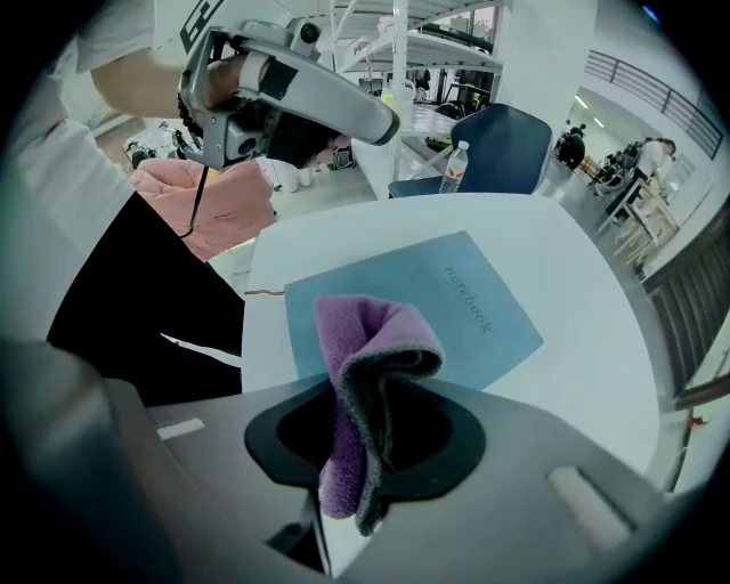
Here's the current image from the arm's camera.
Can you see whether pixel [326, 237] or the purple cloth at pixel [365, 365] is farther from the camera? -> pixel [326, 237]
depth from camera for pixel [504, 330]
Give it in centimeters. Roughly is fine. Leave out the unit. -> 13
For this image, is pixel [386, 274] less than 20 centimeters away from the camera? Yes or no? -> yes
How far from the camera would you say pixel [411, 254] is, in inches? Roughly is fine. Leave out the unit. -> 7
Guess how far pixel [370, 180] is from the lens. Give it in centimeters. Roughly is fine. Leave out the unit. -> 120
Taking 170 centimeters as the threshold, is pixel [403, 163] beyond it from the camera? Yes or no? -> no
